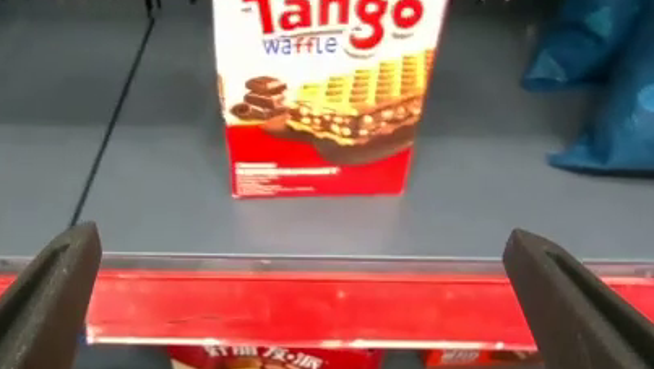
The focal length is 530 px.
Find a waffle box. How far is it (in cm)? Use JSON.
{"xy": [327, 30], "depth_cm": 22.1}
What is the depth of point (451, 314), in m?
0.260
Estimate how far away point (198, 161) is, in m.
0.313
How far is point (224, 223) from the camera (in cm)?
27.9
